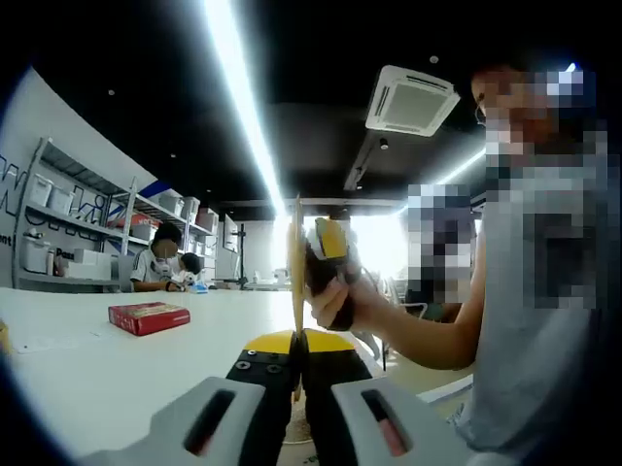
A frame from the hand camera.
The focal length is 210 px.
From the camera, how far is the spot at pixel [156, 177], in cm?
About 304 cm.
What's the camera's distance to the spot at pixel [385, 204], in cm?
About 470 cm.
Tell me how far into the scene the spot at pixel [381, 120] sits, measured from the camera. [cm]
About 190 cm.
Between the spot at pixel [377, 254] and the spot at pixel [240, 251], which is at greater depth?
The spot at pixel [377, 254].
